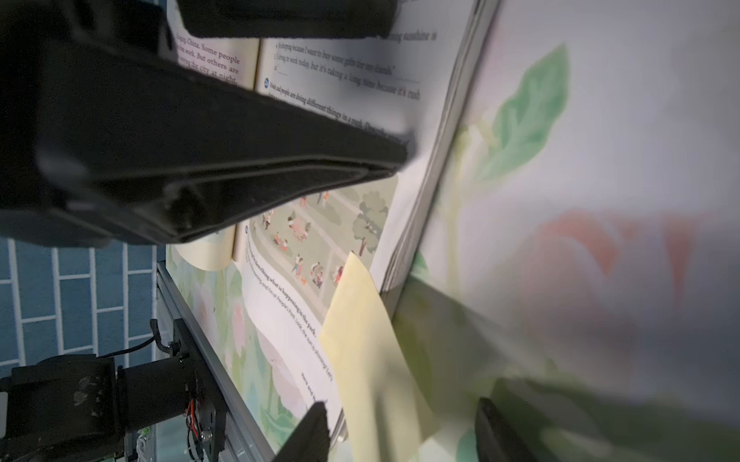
How far does the camera sit from point (240,167)?
7.2 cm
Please tell me the depth of point (439,214) as seen from the camera.
10.7 cm
Quick one: how much further out is point (486,49) than point (509,432)?
2.0 cm
the depth at point (217,267)?
24.2 cm
Does point (607,318) fall at a range of less than 10 cm from the camera? Answer yes or no.
yes
What's the z-distance of point (718,132) from the camera?
5.6 cm
